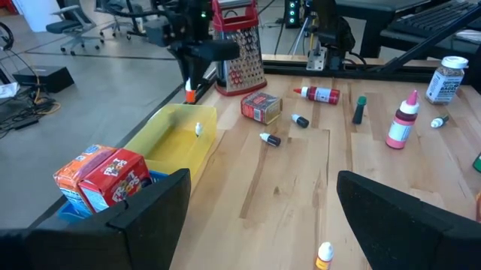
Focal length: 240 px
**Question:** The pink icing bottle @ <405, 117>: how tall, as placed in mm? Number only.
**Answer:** 90

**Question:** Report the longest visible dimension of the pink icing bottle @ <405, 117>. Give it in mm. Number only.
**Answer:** 100

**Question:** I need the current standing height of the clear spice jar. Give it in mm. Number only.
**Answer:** 78

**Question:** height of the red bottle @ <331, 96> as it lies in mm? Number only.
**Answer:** 23

